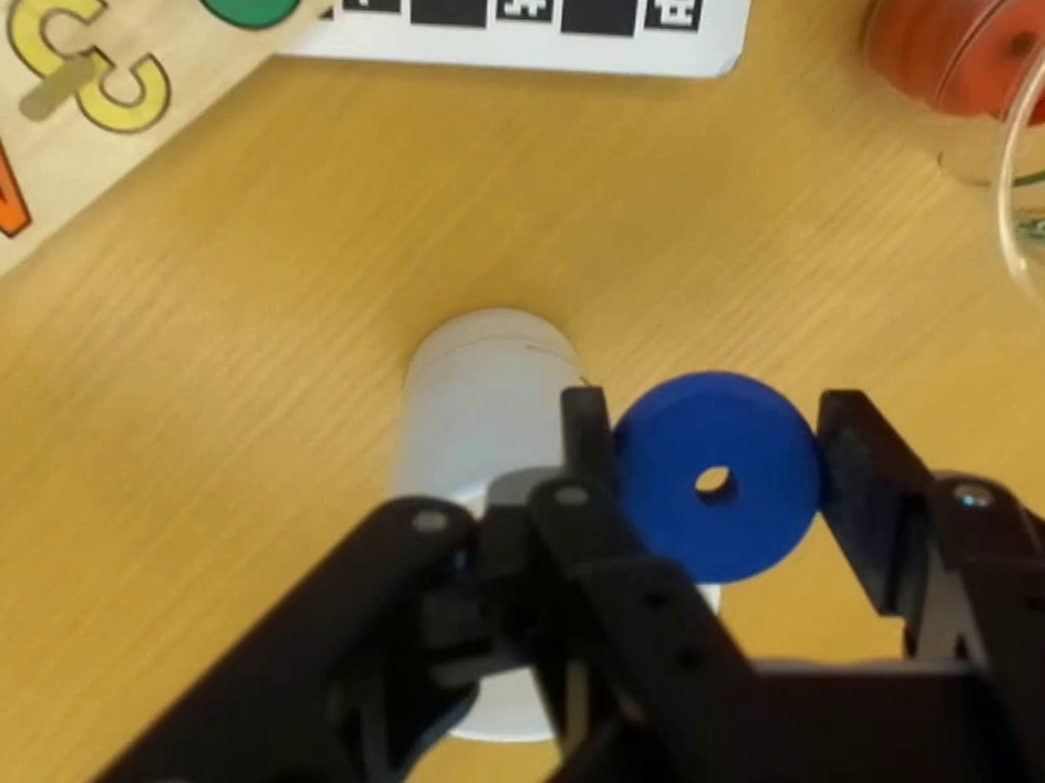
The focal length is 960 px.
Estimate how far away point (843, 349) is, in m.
0.342
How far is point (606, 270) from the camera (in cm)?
31.2
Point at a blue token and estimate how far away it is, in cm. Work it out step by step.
Position in the image: (718, 431)
Edge pixels: (699, 373), (740, 581)
Span in pixels = √((740 − 699)² + (581 − 373)²) = 212 px
True span ≈ 3.7 cm
Distance from the camera = focal length × true span ÷ span in pixels = 960 × 3.7 ÷ 212 = 16.8 cm
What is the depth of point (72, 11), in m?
0.230
